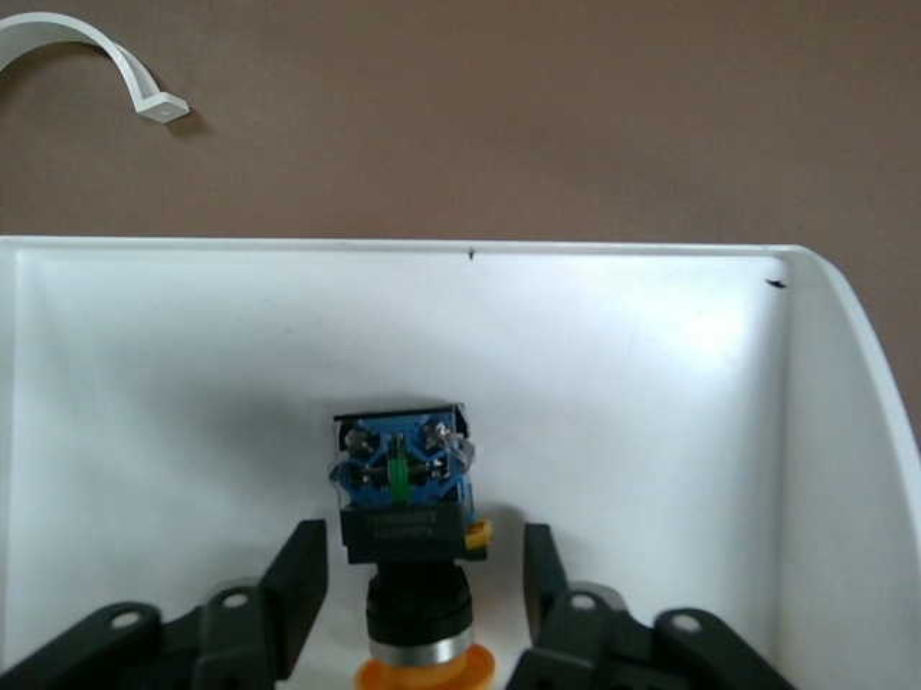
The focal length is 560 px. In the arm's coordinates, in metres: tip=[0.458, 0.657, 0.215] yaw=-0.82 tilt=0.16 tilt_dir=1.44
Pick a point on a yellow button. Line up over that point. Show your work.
Yellow button: pixel (403, 503)
Going straight down, the gripper lands at: (427, 549)
Offset right in the image ≈ -0.003 m
Offset up in the image ≈ 0.018 m
Image right, in the arm's axes = (cos(yaw), sin(yaw)) = (cos(-0.82), sin(-0.82)) = (0.682, -0.731)
Image up, in the arm's axes = (-sin(yaw), cos(yaw)) = (0.731, 0.682)
Move = offset right × image right + offset up × image up = -0.003 × (0.682, -0.731) + 0.018 × (0.731, 0.682) = (0.011, 0.014) m
New position = tip + move = (0.458, 0.657) + (0.011, 0.014) = (0.469, 0.671) m
Distance to move = √(0.011² + 0.014²) = 0.018 m
Lined up before the move (within 0.02 m)? 0.018 < 0.02, so yes
